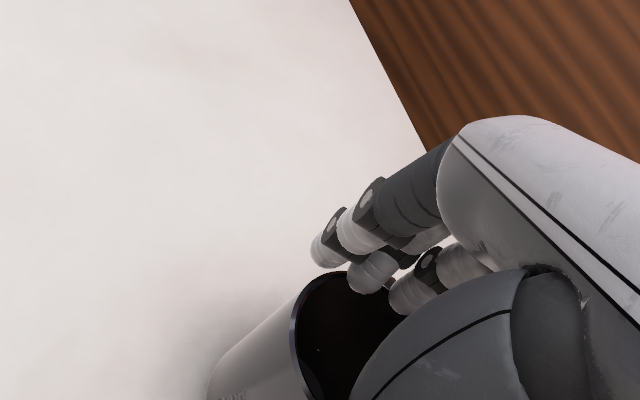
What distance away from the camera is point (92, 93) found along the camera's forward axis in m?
0.393

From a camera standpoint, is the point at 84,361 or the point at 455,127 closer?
the point at 84,361

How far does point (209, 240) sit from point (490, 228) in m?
0.280

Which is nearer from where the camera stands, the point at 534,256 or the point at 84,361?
the point at 534,256

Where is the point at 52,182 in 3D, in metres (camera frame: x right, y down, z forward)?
(-0.163, -0.011, 0.342)

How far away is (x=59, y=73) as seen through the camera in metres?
0.386

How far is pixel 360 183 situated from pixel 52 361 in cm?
29.6

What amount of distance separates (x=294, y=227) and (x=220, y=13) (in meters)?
0.226

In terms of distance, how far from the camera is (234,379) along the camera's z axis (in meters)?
0.294

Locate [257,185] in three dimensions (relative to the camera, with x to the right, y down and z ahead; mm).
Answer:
(-48, -11, 435)

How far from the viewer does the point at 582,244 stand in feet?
0.323

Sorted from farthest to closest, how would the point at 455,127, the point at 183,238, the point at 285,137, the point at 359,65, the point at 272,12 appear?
the point at 455,127 → the point at 359,65 → the point at 272,12 → the point at 285,137 → the point at 183,238

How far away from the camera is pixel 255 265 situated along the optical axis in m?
0.395

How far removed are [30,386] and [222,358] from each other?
0.333ft

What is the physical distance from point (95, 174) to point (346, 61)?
32.5 cm

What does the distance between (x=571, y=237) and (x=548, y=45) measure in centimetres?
65.1

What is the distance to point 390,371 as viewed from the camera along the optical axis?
0.110 m

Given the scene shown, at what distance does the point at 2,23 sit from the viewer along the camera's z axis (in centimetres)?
38.1

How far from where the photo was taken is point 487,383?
97 millimetres

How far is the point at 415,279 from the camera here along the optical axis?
0.278 meters

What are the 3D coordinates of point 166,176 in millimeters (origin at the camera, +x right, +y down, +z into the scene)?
(-107, -16, 392)

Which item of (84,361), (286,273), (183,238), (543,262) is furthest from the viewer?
(286,273)

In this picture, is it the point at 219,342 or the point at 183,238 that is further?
the point at 183,238
